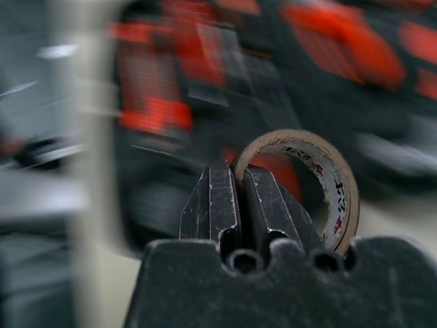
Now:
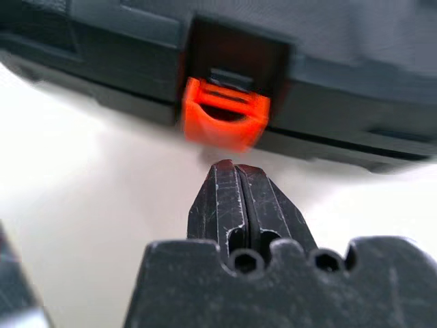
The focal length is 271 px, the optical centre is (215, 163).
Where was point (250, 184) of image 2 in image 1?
on the gripper
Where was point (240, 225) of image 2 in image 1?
on the gripper
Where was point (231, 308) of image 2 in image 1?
on the gripper
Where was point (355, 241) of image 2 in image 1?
on the gripper
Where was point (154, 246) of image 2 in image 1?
on the gripper
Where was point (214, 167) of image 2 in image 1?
on the gripper
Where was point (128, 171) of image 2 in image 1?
hidden
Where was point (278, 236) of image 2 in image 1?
on the gripper
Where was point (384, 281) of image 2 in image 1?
on the gripper
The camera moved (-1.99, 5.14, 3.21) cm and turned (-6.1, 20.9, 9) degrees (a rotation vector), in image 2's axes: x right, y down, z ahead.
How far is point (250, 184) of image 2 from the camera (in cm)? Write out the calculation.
Same point in image 1: it moves with the camera, so can't triangulate
Depth ≈ 7.7 cm
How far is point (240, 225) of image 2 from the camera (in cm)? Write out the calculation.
Same point in image 1: it moves with the camera, so can't triangulate
Depth ≈ 6.3 cm
